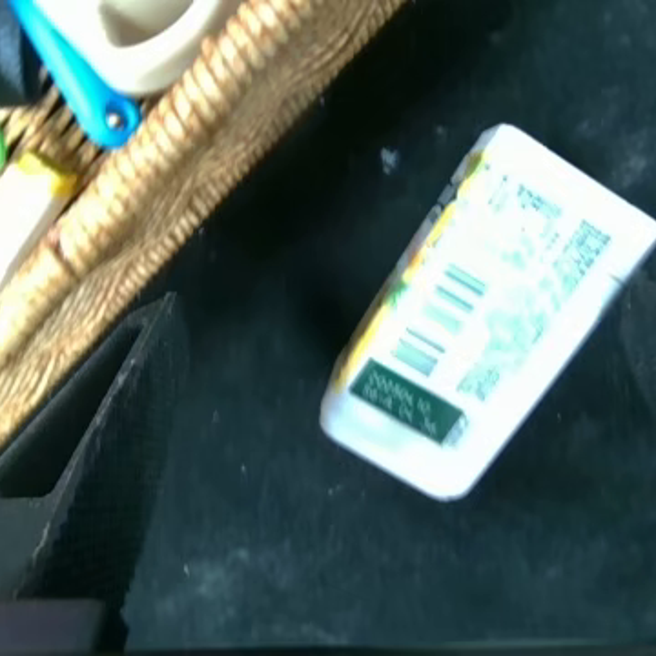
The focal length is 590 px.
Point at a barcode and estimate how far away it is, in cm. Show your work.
Location: (438, 319)
Edge pixels: (408, 366), (470, 273)
Span in the image = √((470 - 408)² + (366 - 273)²) = 112 px
Actual span ≈ 2.4 cm
Distance from the camera = focal length × actual span / span in the image = 590 × 2.4 / 112 = 12.6 cm
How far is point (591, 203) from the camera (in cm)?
11.9
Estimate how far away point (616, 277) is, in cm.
12.3
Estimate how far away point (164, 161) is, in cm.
9.7
